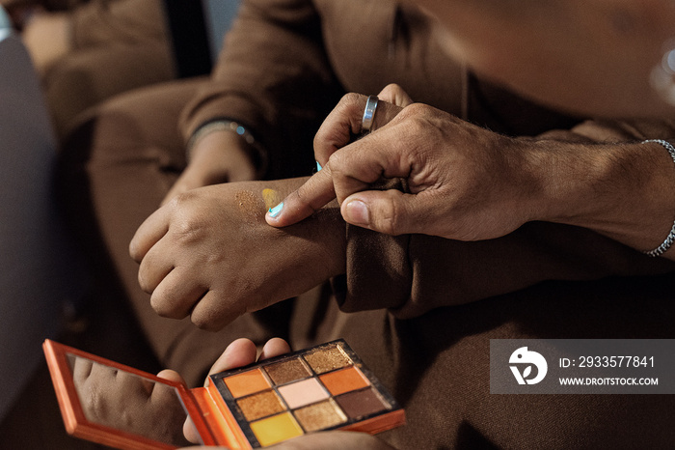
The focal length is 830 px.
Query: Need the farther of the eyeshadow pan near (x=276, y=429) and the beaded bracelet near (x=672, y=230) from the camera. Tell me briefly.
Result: The beaded bracelet lies farther out.
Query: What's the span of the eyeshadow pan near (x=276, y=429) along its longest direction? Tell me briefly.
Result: Approximately 0.9 inches.
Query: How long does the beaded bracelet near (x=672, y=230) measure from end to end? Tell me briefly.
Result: 2.6 inches or so.
